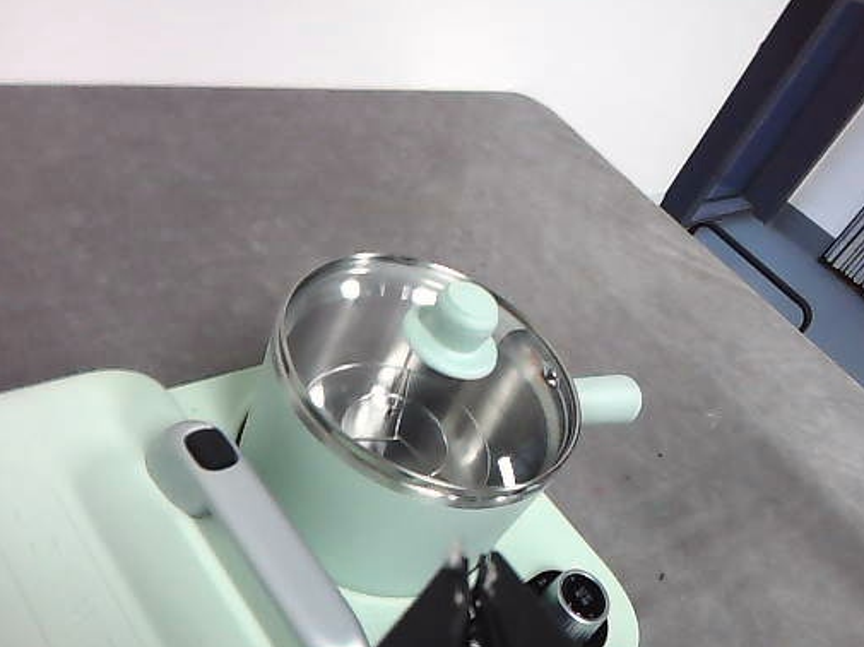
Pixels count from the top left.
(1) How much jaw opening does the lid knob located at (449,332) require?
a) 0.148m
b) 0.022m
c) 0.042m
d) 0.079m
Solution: c)
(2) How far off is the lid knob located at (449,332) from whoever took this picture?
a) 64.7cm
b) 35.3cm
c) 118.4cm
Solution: b)
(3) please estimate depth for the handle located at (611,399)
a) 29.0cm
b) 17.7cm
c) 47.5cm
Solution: c)
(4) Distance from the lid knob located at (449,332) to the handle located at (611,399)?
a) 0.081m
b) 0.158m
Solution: b)
